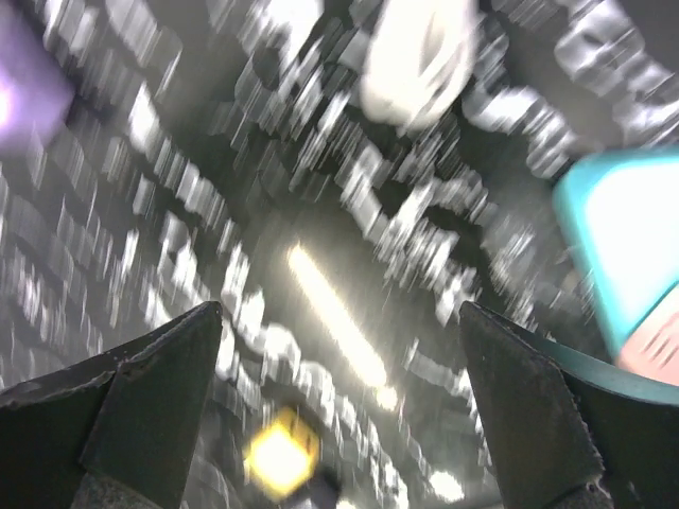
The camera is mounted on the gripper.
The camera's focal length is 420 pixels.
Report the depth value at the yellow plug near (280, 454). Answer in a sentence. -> From the lens, the yellow plug near (280, 454) is about 0.307 m away.
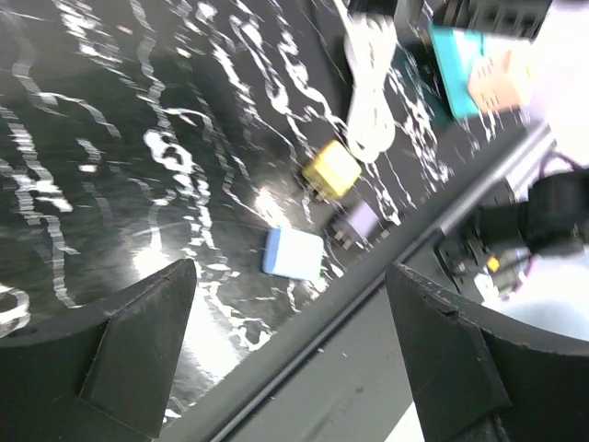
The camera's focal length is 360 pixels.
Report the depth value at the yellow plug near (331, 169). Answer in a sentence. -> From the lens, the yellow plug near (331, 169) is about 0.349 m away.
